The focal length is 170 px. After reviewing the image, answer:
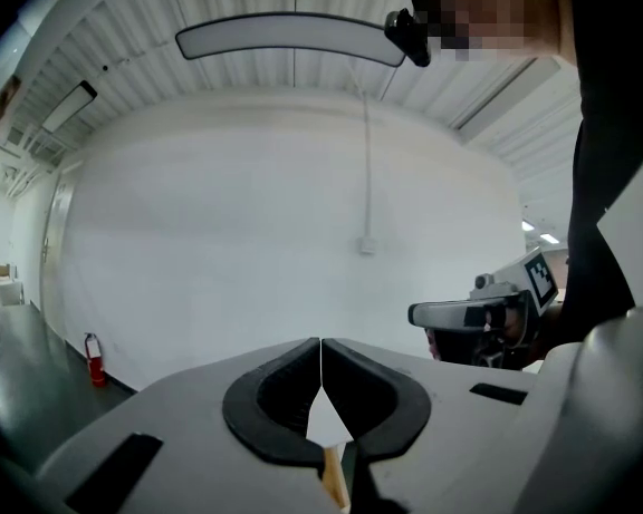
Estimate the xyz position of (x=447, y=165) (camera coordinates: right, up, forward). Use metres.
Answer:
(0.967, 0.701, 1.032)

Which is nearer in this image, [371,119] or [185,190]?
[185,190]

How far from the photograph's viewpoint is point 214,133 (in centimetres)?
84.3

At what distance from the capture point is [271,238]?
0.850 meters

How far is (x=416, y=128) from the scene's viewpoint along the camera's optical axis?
1.024 meters

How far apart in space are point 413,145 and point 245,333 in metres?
1.634

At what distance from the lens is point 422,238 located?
95.3 cm

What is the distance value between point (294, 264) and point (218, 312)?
491 mm

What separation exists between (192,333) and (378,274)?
1108mm

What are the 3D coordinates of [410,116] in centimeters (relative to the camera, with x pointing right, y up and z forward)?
(71.9, 112.6, 102.9)

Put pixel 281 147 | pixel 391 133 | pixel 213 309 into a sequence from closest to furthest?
pixel 213 309 < pixel 281 147 < pixel 391 133

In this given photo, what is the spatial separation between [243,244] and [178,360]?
0.842 metres

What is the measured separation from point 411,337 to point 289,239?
916 millimetres

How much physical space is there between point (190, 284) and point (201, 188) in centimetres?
55.9

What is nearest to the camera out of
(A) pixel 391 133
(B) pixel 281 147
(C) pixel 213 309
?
(C) pixel 213 309

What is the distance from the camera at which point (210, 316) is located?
0.782 metres

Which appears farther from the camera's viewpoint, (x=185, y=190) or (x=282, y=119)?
(x=282, y=119)

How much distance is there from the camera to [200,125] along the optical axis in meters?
0.833

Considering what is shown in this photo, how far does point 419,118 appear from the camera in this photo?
3.412 ft

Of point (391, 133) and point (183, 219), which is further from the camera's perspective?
point (391, 133)

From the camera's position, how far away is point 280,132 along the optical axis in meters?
0.893

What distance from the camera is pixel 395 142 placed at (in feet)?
3.231

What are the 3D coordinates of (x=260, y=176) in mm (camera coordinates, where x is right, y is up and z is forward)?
(-341, 455, 862)
